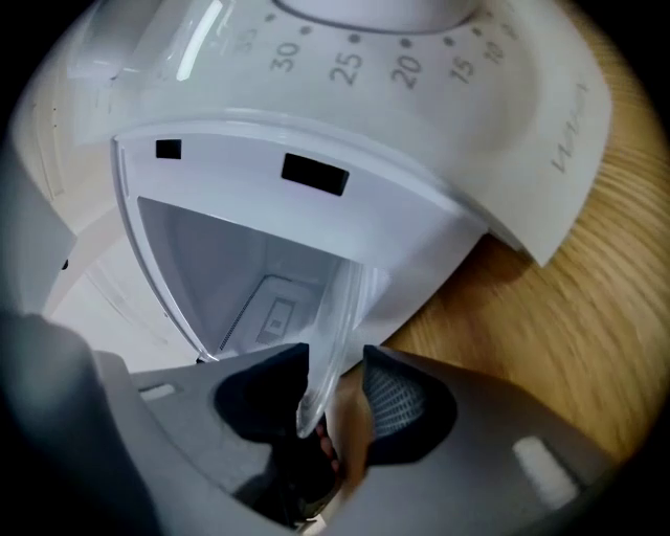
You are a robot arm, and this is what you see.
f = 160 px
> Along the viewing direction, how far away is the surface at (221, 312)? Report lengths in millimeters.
~256 mm
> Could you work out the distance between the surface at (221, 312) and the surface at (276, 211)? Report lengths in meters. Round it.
~0.29 m
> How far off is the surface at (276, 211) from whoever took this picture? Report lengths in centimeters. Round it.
~7 cm
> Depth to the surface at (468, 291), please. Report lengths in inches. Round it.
~3 in
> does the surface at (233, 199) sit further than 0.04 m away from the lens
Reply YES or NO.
YES
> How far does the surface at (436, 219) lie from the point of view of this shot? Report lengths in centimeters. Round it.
~6 cm
